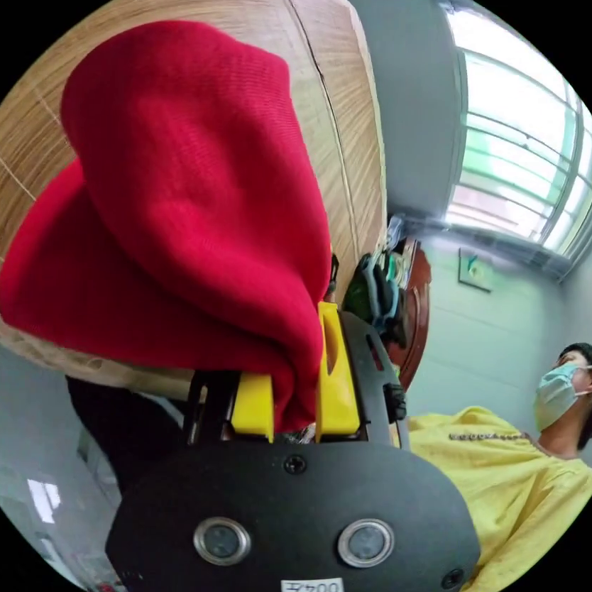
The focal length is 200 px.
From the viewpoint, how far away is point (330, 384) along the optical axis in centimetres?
7.5

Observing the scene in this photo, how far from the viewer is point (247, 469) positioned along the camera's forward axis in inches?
1.60

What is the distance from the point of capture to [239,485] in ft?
0.12

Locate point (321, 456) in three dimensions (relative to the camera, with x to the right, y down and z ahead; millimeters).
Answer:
(7, 44, 45)

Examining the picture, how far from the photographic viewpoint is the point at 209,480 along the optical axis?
0.04 metres

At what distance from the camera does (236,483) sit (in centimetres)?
3.7

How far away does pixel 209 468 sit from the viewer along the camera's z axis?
0.04 metres

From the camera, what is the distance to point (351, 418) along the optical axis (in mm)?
62

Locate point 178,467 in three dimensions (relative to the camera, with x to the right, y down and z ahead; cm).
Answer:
(-3.4, 4.9, 3.8)

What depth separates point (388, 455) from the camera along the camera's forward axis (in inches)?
1.72

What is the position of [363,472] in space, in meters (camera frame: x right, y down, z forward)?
(0.019, 0.048, 0.040)

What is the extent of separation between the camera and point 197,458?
0.136 ft

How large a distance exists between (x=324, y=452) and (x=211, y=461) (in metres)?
0.03
